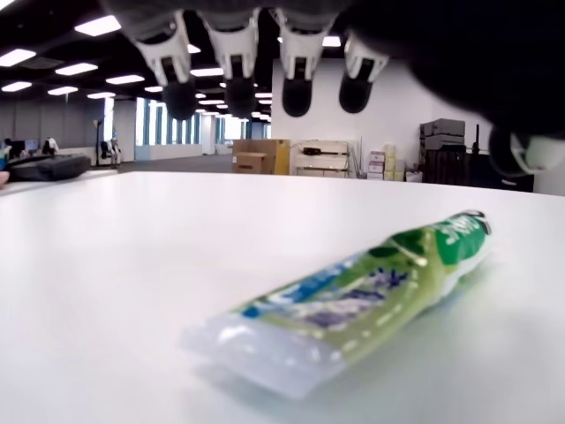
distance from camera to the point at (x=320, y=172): 5.15 metres
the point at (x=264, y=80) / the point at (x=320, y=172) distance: 1.53 metres
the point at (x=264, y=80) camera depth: 4.98 metres
